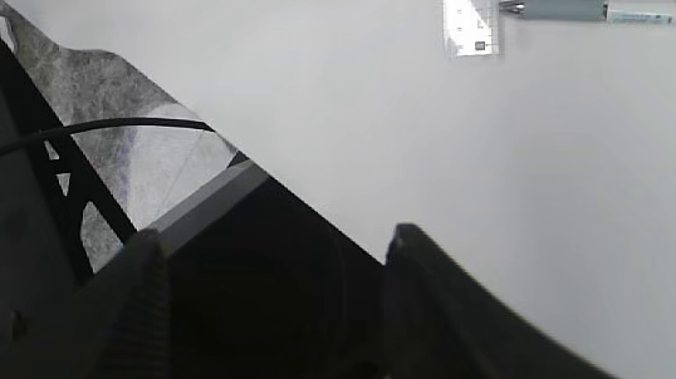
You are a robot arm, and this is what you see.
State the lateral offset of the grey pen at x=532, y=9 with respect to the gripper tips.
(A) 14.5 cm to the right
(B) 14.5 cm to the left

A

How much does the wrist need to advance for the fingertips to be even with the grey pen at x=532, y=9?
(A) 22.4 cm
(B) 12.4 cm
(C) 6.8 cm

A

